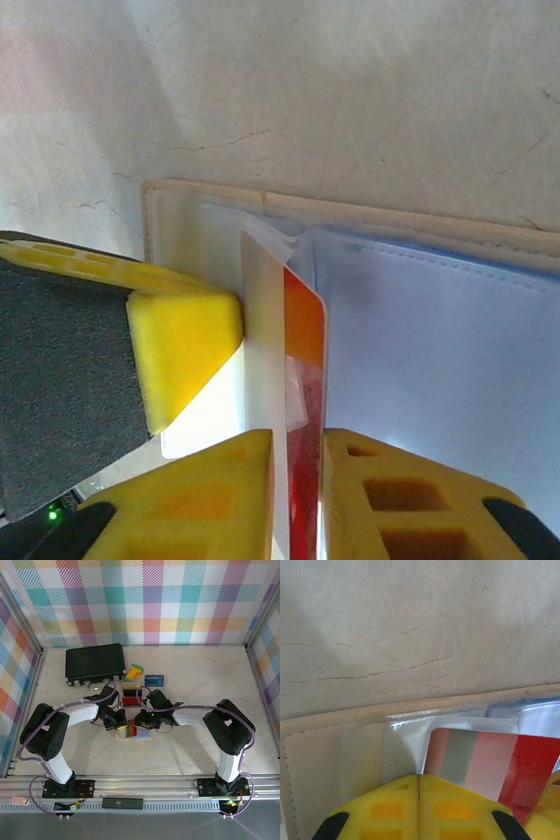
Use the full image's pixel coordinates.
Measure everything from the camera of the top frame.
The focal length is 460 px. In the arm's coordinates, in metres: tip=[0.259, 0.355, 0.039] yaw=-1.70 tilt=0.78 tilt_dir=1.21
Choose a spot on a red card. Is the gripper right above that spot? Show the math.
Red card: at (306, 339)
Going straight down, the gripper lands at: (350, 417)
Gap right in the image ≈ -0.009 m
Gap up in the image ≈ 0.019 m
Image right, in the arm's axes = (cos(yaw), sin(yaw)) = (cos(-1.70), sin(-1.70)) = (-0.129, -0.992)
Image up, in the arm's axes = (-sin(yaw), cos(yaw)) = (0.992, -0.129)
Move = gap right × image right + gap up × image up = -0.009 × (-0.129, -0.992) + 0.019 × (0.992, -0.129) = (0.020, 0.006) m
Goal = tip + move = (0.259, 0.355) + (0.020, 0.006) = (0.279, 0.361) m
Distance to move = √(0.020² + 0.006²) = 0.021 m
Lined up (within 0.02 m)? 0.021 ≥ 0.02, so no
